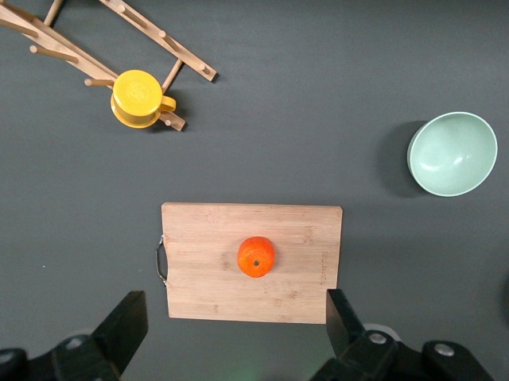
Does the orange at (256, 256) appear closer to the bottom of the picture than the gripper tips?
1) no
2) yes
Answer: 1
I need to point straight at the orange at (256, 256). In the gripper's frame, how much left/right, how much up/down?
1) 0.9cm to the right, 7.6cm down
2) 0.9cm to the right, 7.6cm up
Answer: 1
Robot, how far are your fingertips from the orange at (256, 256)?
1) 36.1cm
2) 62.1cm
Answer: 1
